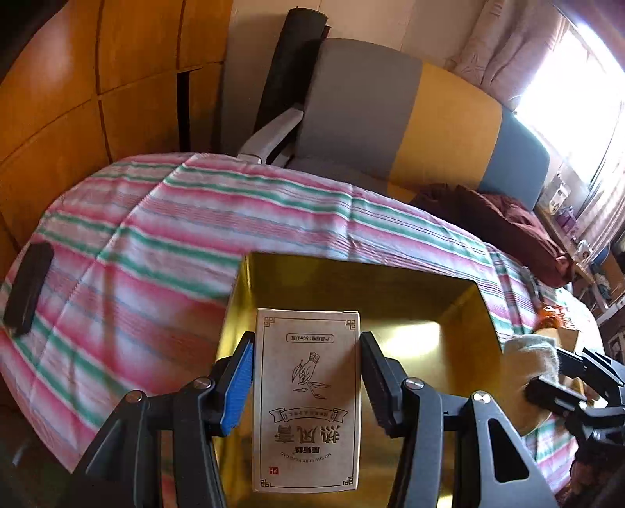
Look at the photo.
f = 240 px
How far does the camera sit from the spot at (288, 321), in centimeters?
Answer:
11.3
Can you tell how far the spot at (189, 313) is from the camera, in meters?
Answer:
0.218
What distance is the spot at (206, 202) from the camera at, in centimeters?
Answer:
32.0
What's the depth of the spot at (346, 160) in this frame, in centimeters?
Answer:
80.8
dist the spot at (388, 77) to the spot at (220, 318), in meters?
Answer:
0.882
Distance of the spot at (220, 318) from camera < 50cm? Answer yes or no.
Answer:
Yes.
